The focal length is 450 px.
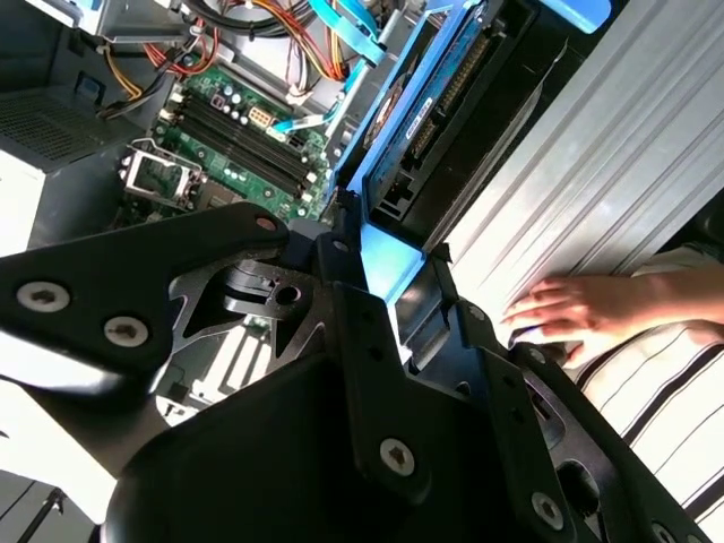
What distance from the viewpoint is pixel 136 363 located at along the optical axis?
63 mm

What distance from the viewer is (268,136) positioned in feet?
1.410

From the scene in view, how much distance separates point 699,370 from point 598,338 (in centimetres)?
25.4

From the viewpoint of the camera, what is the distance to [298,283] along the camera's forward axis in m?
0.109

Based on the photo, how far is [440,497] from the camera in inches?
2.67

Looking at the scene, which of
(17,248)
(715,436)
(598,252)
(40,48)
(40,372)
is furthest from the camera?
(715,436)

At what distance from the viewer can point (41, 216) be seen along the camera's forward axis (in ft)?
1.102

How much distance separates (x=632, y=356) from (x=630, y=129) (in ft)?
1.139

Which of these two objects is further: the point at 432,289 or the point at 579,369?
the point at 579,369

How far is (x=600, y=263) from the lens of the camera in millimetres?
492

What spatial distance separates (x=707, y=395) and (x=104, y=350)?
29.40 inches

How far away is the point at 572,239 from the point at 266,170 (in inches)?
13.04

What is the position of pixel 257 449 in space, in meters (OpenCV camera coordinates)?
(-0.014, 0.025, 0.063)

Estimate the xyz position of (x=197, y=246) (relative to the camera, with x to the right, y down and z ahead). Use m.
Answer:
(-0.033, -0.005, 0.089)

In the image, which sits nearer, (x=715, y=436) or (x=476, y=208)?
(x=476, y=208)

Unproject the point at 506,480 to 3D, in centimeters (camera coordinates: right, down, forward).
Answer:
(2.3, 3.3, 7.0)

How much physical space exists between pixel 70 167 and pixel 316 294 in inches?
13.04

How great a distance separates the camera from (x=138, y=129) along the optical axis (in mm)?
439

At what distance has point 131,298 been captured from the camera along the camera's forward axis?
0.071m

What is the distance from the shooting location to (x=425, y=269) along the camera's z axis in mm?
144

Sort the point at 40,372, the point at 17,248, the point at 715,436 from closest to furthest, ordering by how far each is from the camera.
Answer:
the point at 40,372
the point at 17,248
the point at 715,436

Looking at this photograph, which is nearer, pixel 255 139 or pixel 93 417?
pixel 93 417

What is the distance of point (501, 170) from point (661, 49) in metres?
0.167
